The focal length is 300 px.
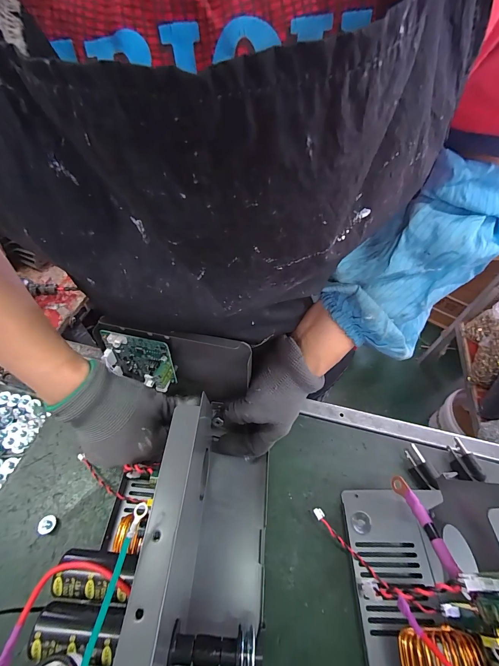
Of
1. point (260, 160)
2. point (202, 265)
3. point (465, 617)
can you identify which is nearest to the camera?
point (260, 160)

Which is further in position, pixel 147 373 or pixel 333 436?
pixel 333 436

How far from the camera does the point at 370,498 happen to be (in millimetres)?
327

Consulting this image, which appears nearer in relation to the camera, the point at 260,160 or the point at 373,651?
the point at 260,160

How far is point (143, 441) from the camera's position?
0.275 m

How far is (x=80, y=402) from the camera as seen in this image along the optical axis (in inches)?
10.03

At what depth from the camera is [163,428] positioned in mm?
296

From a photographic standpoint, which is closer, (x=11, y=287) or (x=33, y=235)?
(x=33, y=235)

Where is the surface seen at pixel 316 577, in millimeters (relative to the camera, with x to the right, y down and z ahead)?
(64, 234, 290)

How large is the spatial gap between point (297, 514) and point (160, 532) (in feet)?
0.614

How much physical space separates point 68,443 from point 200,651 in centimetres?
25.4

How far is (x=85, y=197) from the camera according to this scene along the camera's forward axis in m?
0.129

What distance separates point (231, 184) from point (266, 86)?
0.024 metres

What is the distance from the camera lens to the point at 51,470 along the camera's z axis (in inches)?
13.32

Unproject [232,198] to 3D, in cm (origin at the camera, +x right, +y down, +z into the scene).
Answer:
(-0.5, -3.8, 8.6)

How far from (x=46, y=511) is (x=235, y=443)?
0.207 m

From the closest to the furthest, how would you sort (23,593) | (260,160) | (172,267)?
(260,160)
(172,267)
(23,593)

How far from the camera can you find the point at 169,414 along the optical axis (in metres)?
0.305

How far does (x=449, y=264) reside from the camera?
220 mm

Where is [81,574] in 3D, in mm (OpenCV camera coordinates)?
(-102, 146, 183)

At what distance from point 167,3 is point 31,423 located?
509mm

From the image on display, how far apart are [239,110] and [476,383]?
45.39 inches

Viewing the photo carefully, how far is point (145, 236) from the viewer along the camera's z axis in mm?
139
